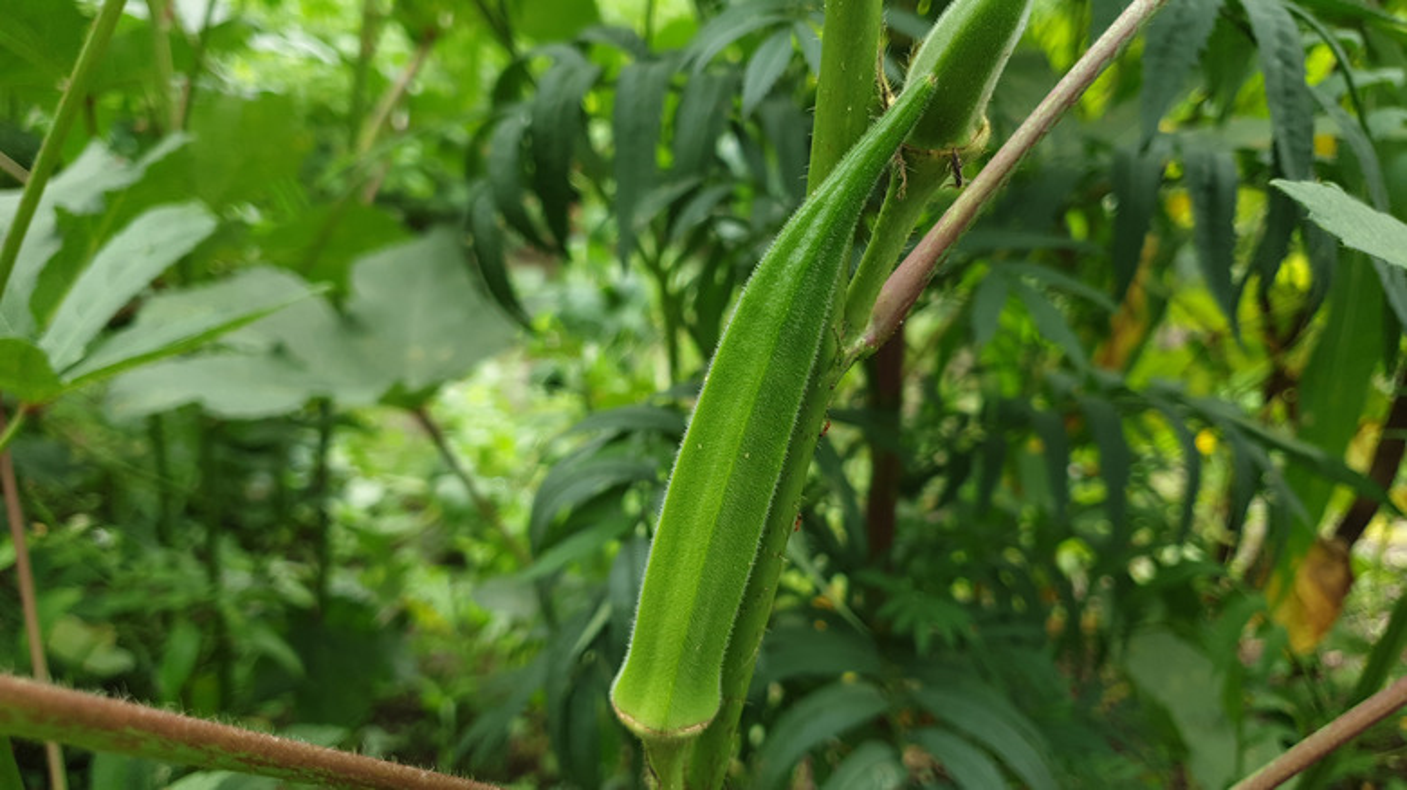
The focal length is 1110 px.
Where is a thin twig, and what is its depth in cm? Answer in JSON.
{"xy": [471, 486], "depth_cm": 51.2}
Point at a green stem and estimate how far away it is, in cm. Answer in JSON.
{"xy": [893, 231], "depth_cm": 20.8}
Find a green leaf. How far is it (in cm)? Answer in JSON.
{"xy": [190, 320], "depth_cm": 28.9}
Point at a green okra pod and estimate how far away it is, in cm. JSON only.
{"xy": [742, 446], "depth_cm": 21.9}
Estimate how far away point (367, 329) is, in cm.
51.0
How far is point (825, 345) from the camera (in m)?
0.22
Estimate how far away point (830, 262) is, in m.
0.22
